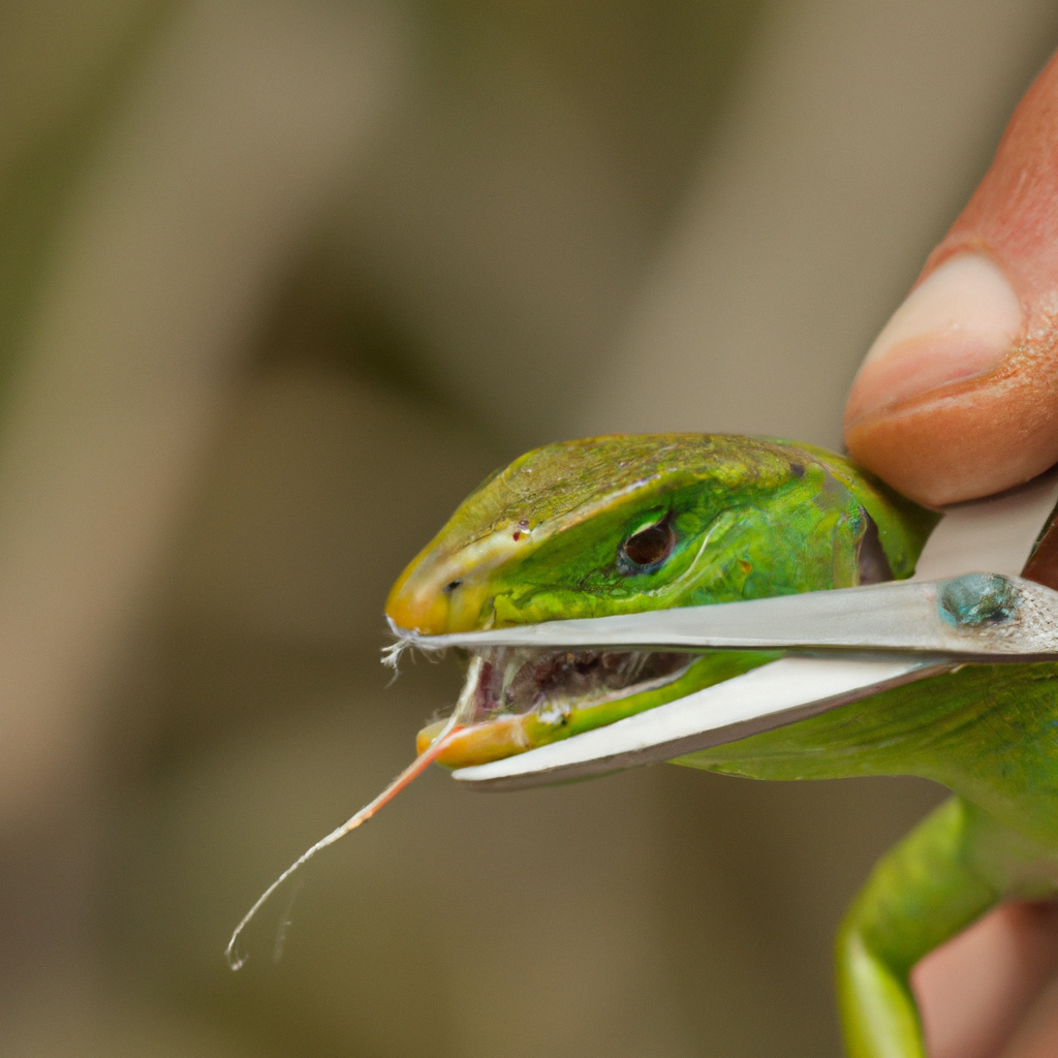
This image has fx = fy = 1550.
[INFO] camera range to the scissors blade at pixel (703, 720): 10.2 cm
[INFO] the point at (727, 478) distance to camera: 11.1 cm
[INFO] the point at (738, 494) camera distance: 11.1 cm
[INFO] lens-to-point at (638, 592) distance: 10.8 cm
